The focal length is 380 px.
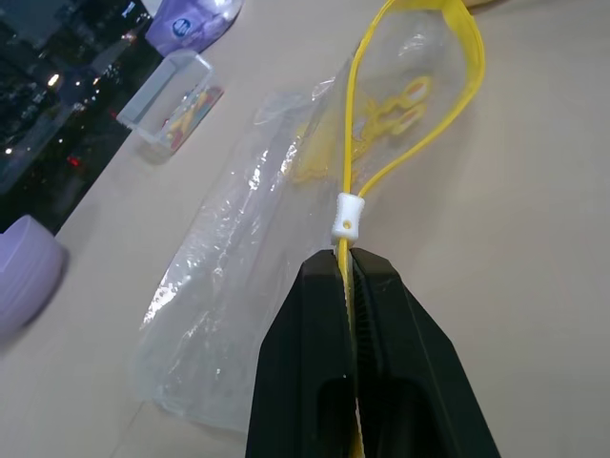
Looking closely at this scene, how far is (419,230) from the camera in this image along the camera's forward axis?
0.513 feet

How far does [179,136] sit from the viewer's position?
38.1cm

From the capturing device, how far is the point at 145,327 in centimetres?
23.7

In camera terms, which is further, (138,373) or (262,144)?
(262,144)

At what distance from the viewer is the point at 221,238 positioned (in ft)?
0.79

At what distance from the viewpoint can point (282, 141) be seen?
10.15 inches

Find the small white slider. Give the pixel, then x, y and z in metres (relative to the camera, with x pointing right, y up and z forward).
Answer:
(350, 216), at (0.012, 0.004, 0.097)

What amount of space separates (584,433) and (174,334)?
0.19m

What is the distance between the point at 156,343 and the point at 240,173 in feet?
0.41

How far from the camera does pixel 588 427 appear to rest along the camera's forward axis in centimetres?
9.4

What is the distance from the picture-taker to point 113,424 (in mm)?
206

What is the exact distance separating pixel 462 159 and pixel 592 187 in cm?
5.0

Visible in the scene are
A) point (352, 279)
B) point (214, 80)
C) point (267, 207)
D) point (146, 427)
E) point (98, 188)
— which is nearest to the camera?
point (352, 279)

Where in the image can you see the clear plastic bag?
(249, 287)

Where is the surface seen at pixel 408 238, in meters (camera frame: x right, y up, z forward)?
(0.043, -0.003, 0.157)

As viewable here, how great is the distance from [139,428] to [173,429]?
2.9 centimetres

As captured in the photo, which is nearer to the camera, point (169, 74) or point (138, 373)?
point (138, 373)

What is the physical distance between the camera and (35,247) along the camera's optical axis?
0.35m

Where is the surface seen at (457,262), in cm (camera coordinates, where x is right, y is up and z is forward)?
(5.7, -1.1, 13.9)
